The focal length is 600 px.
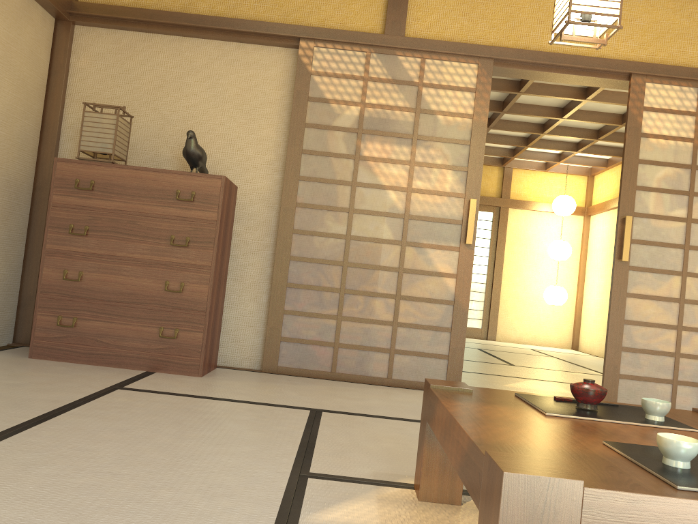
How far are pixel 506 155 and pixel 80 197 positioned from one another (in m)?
7.20

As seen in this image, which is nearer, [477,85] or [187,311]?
[187,311]

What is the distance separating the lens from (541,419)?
1.51 metres

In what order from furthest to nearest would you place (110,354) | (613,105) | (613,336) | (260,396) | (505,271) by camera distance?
(505,271) > (613,105) > (613,336) > (110,354) > (260,396)

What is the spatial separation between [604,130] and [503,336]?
3.76 m

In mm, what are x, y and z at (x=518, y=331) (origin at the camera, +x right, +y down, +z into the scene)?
(2805, 1157, 10011)

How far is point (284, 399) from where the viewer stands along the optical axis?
314 centimetres

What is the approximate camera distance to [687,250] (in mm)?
4035

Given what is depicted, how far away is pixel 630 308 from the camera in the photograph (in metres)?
4.03

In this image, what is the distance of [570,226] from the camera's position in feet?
33.1

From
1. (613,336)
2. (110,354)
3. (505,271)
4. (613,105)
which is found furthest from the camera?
(505,271)

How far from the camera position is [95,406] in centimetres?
254

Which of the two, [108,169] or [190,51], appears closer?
[108,169]

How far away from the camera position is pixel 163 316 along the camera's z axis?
3540 mm

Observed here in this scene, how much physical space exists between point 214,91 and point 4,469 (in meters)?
3.05

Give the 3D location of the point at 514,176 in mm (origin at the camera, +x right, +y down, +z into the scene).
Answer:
(2779, -1432, 10122)

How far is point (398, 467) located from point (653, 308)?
8.78 feet

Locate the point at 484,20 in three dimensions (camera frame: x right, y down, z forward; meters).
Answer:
(0.95, -1.68, 4.21)

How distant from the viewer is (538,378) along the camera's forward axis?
5336 millimetres

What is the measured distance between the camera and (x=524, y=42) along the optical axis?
166 inches

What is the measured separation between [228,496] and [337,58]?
10.4 ft

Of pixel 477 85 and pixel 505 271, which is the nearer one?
pixel 477 85

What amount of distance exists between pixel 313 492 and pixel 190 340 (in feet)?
6.37
